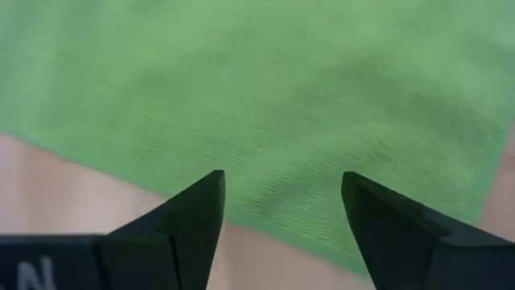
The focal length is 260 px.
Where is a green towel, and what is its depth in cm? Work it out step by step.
Pixel: (286, 92)
Opposite edges: (17, 136), (504, 136)
Apparent span = 504 − 17 = 487 px
Physical span ≈ 28.5 cm
Depth = focal length × physical span ÷ apparent span = 260 × 28.5 ÷ 487 = 15.2 cm
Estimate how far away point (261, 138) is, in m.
0.141
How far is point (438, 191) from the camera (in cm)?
12.1
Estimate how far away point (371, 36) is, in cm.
13.1
